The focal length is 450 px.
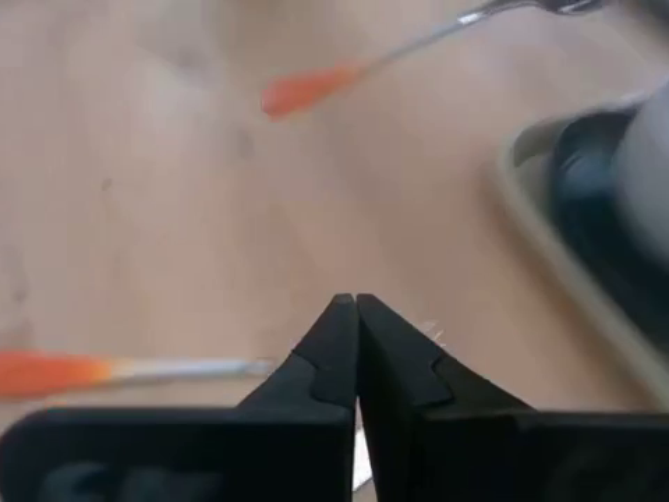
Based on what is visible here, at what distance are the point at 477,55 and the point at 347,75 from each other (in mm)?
127

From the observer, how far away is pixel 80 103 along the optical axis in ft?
0.935

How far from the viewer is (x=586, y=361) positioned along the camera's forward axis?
25.0 centimetres

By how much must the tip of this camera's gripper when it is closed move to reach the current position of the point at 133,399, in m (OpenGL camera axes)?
(-0.095, -0.048, -0.087)

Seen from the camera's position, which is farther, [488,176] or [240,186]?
[488,176]

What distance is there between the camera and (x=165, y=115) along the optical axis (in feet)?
0.960

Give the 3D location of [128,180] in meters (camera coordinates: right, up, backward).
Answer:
(-0.121, 0.042, -0.260)

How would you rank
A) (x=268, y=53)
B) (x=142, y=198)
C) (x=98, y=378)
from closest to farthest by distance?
(x=98, y=378)
(x=142, y=198)
(x=268, y=53)

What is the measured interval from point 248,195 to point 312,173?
0.045 m

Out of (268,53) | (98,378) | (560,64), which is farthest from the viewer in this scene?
(560,64)

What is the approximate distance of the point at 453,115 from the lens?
0.344m

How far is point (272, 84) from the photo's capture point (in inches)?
12.86

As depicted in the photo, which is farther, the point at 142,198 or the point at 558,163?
the point at 558,163

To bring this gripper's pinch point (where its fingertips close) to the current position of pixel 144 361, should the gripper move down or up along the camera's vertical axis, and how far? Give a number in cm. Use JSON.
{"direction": "down", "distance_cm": 3.3}

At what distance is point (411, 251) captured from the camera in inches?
10.61

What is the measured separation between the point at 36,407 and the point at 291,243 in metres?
0.145

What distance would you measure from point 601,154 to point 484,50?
0.463ft

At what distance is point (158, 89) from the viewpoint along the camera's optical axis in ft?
0.998

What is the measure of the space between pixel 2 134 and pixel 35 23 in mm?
116

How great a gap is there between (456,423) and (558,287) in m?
0.248

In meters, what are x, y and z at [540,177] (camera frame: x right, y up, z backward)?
(0.141, 0.050, -0.318)

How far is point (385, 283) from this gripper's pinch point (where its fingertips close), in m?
0.146

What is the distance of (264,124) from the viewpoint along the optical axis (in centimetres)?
30.4

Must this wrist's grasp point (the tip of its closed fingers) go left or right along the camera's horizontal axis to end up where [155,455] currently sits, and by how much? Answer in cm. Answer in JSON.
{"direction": "left", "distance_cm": 1.8}

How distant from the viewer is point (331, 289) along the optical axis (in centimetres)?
24.6

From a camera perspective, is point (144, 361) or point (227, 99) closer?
point (144, 361)

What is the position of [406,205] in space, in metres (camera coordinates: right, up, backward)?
(0.045, 0.029, -0.287)
